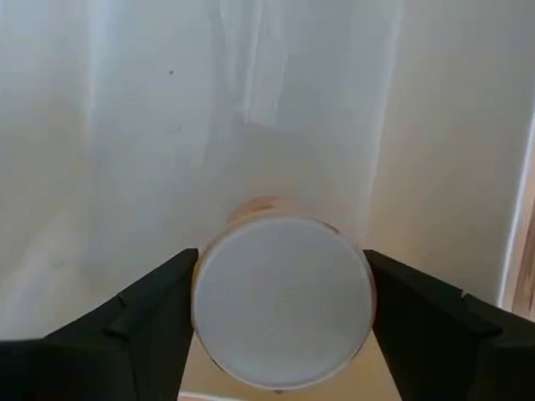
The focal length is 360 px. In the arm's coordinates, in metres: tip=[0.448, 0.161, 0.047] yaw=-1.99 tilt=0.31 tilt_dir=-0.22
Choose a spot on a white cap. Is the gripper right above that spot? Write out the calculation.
White cap: at (283, 301)
Going straight down, the gripper lands at: (284, 262)
Gap right in the image: about -0.001 m
Gap up in the image: about -0.003 m
Image right, in the arm's axes = (cos(yaw), sin(yaw)) = (cos(-1.99), sin(-1.99)) = (-0.407, -0.913)
Image up, in the arm's axes = (-sin(yaw), cos(yaw)) = (0.913, -0.407)
Move = gap right * image right + gap up * image up = -0.001 * (-0.407, -0.913) + (-0.003) * (0.913, -0.407) = (-0.002, 0.002) m
New position = tip + move = (0.448, 0.161) + (-0.002, 0.002) = (0.446, 0.163) m
Distance to move = sqrt((-0.002)^2 + 0.002^2) = 0.003 m
Lined up (within 0.02 m)? 0.003 < 0.02, so yes
